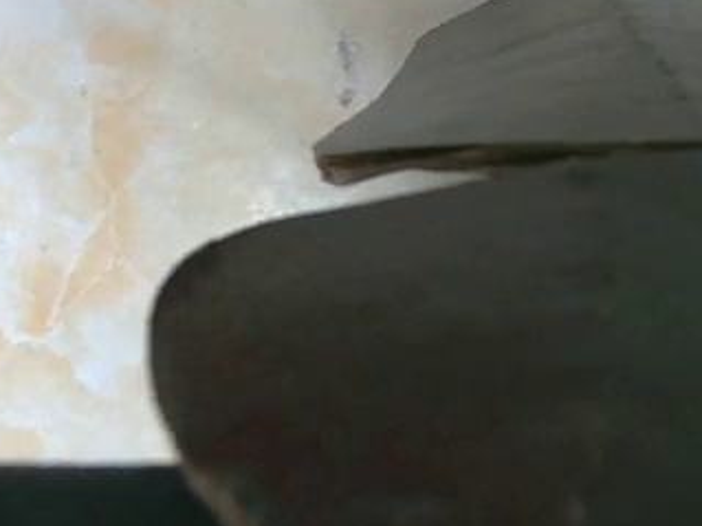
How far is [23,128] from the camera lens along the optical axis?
0.540ft

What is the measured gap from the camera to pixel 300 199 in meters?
0.16

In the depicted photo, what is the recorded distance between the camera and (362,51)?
0.15 meters

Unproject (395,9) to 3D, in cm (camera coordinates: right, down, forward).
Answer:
(0.7, -3.9, 14.5)

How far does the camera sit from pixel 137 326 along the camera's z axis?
0.18 metres

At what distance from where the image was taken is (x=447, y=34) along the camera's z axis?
137 mm

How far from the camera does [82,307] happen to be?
0.18 meters

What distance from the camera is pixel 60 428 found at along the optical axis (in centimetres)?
18.9

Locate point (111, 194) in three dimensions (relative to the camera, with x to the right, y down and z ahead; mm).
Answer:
(-39, -12, 167)

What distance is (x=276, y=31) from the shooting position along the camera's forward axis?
0.494ft

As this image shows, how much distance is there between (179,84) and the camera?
15.7cm
